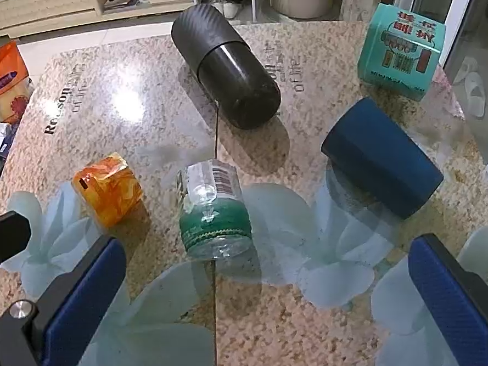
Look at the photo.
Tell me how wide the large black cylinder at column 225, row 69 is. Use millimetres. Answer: 65
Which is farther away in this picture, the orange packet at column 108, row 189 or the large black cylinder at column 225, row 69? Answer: large black cylinder
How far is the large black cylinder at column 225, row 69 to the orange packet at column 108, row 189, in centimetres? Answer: 15.9
